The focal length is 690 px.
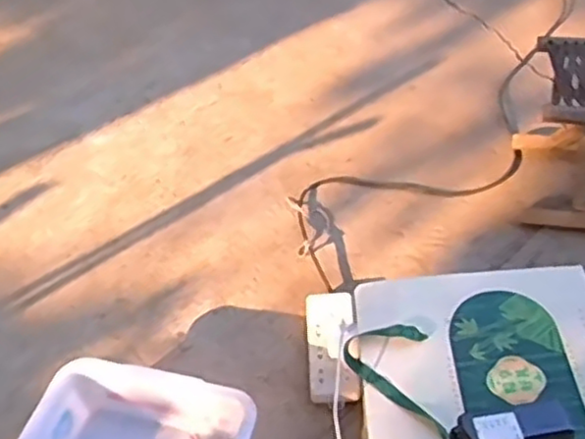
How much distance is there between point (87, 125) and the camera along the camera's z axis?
156.6 cm

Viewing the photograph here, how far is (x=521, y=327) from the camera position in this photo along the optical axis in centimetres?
99.6

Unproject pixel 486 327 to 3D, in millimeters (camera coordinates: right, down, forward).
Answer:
(284, 158, 1003)

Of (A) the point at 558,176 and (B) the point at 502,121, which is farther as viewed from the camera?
(B) the point at 502,121

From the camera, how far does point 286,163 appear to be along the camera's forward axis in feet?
4.767

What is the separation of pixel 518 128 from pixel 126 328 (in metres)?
0.912

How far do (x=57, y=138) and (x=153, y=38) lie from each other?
454 millimetres

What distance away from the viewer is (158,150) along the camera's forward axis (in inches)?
59.70

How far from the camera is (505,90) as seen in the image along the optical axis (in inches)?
62.55

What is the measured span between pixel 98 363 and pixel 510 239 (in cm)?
75.5

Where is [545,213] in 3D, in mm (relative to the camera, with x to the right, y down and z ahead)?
(476, -11, 1284)

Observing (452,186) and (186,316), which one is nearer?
(186,316)

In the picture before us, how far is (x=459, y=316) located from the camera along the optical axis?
1.017 metres

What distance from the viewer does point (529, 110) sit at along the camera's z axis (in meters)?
1.480

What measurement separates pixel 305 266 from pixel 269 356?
0.194 metres

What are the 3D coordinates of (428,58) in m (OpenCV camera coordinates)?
(0.344, -0.406, 1.730)

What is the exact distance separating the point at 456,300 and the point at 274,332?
1.025ft

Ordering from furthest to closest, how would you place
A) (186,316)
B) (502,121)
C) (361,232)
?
(502,121) → (361,232) → (186,316)

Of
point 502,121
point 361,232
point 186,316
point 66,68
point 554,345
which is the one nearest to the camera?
point 554,345

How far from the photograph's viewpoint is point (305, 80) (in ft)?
5.499

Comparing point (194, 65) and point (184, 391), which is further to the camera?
point (194, 65)

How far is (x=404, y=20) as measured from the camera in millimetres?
1825

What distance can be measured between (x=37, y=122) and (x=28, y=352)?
1.934 feet
